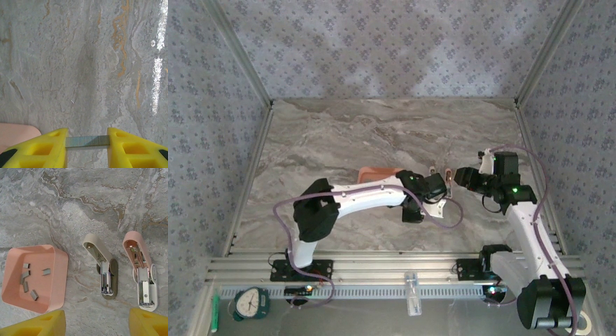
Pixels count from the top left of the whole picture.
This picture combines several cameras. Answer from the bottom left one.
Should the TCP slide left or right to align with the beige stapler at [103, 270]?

Right

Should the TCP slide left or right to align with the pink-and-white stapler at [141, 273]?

Right

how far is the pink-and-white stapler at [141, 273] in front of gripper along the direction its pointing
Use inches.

4.5 inches

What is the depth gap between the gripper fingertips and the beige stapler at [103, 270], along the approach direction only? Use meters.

0.148 meters

